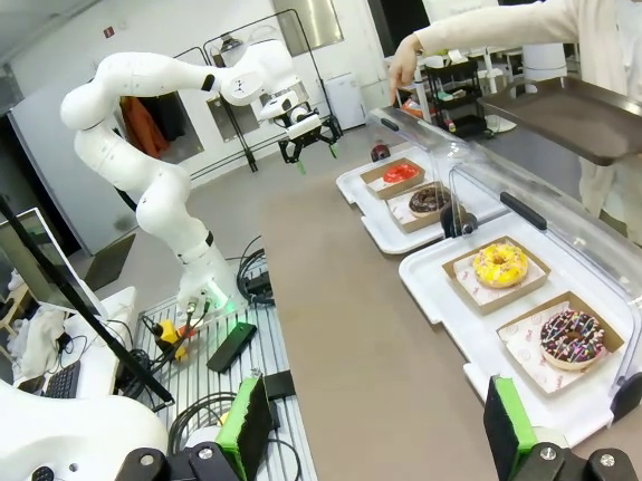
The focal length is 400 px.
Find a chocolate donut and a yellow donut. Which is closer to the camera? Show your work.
Chocolate donut: at (572, 336), depth ≈ 49.6 cm
Yellow donut: at (499, 263), depth ≈ 66.4 cm
Depths: 49.6 < 66.4
Answer: chocolate donut
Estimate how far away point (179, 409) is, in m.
0.85
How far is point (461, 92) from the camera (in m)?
3.04
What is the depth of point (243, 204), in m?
3.46
